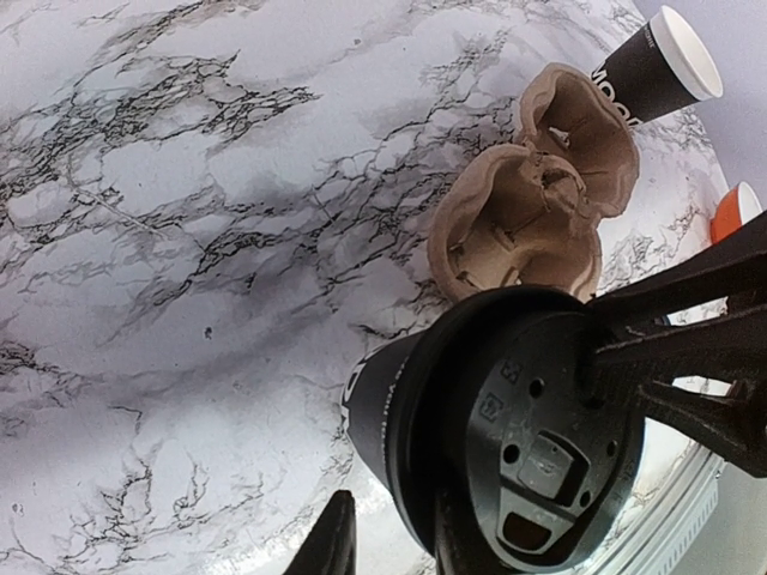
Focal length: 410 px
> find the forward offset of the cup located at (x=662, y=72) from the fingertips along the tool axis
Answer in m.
About 0.221 metres.
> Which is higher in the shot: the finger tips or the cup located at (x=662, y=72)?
The cup located at (x=662, y=72).
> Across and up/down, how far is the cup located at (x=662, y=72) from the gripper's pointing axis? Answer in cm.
20.8 centimetres to the right / 14.7 centimetres up.
